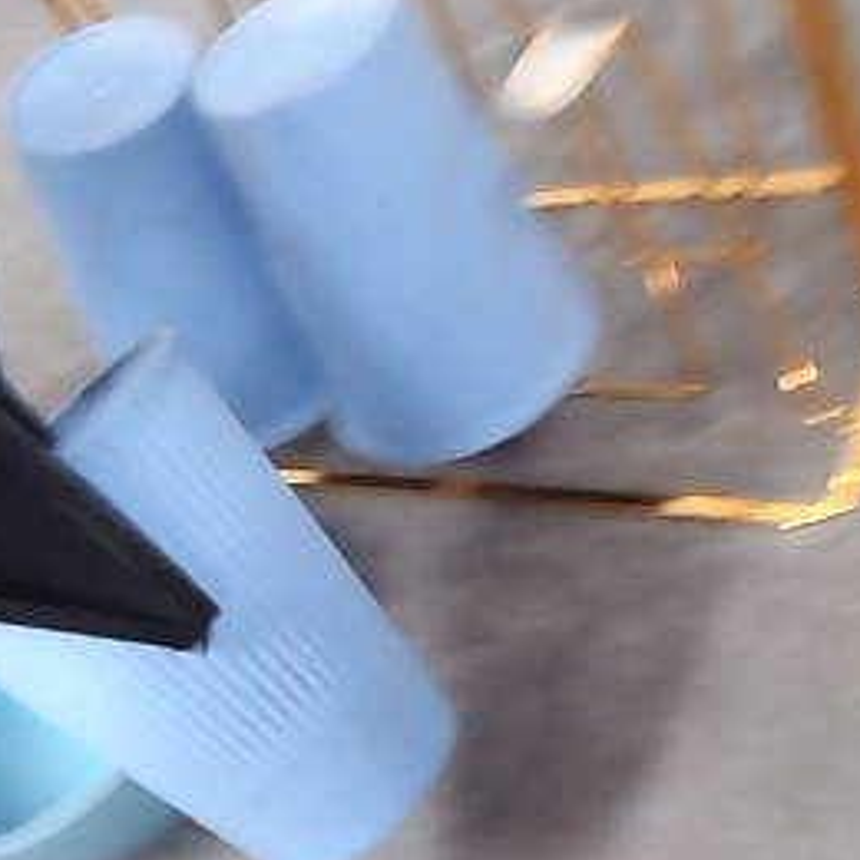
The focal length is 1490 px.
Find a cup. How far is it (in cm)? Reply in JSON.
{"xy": [438, 296], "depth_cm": 38.2}
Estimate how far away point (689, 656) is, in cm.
39.8
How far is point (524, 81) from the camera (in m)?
0.32
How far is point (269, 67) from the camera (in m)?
0.36
